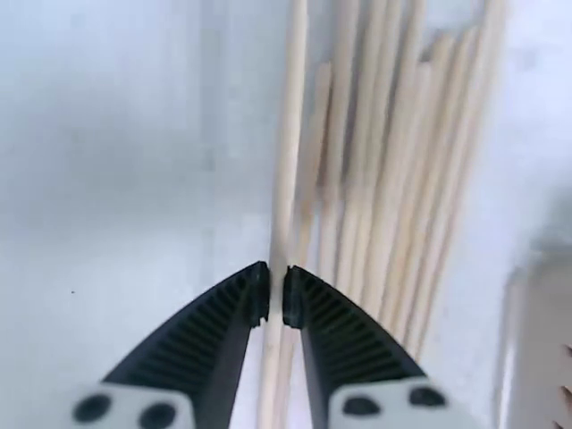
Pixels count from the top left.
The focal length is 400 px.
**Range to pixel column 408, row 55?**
14 cm.

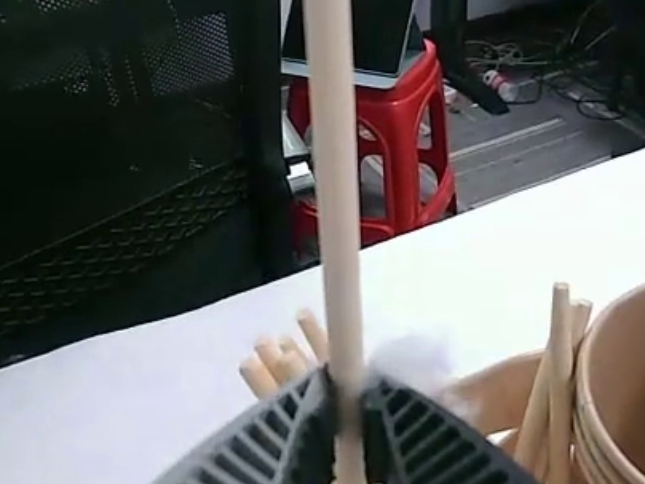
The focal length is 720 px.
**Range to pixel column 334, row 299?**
13 cm.

